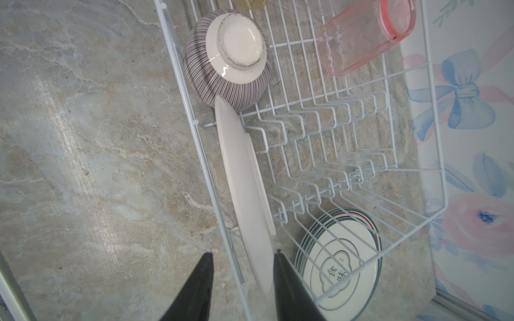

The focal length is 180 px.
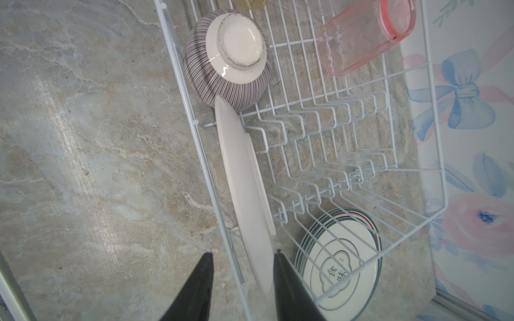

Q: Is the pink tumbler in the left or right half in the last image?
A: right
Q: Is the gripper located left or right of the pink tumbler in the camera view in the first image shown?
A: left
